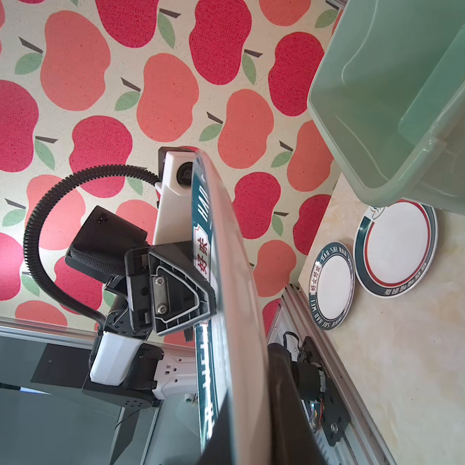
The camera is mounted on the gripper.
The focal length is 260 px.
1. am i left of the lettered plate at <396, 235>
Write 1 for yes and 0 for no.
1
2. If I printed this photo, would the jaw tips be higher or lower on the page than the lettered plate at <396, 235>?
Lower.
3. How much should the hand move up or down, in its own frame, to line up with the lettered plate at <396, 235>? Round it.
Down: 13 cm.
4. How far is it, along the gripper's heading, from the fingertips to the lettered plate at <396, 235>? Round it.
About 33 cm.
